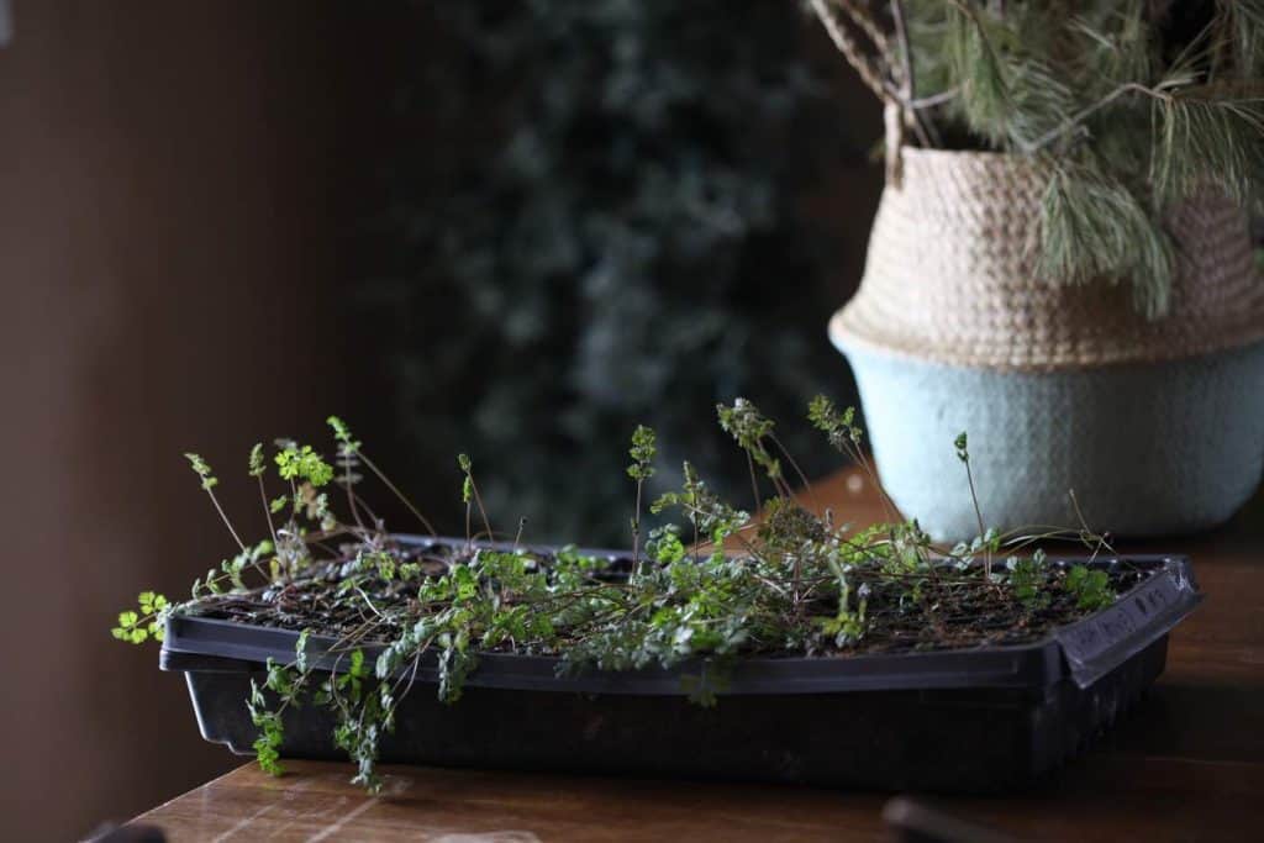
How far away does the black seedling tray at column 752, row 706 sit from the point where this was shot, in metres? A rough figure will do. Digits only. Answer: 1.21
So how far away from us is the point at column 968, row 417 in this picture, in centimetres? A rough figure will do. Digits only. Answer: 164
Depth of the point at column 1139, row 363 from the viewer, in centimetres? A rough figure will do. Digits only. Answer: 159
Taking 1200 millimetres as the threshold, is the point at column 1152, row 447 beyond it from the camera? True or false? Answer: True.
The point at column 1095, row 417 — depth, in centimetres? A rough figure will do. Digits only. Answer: 161
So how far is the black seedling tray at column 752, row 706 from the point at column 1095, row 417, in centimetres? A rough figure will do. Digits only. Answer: 50
